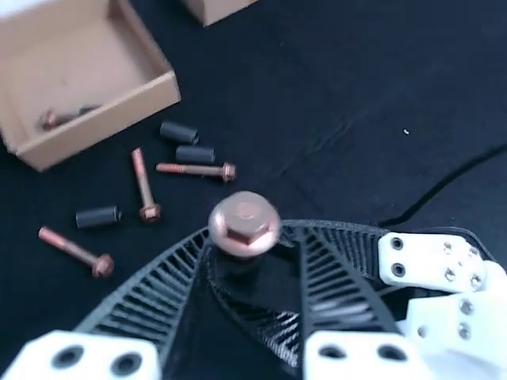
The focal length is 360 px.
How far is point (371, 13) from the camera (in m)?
0.44
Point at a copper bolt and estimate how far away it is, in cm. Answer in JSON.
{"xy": [244, 224], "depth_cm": 12.1}
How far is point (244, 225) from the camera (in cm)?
12.1
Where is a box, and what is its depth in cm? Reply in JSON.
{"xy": [88, 79], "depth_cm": 38.9}
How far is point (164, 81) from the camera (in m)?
0.35
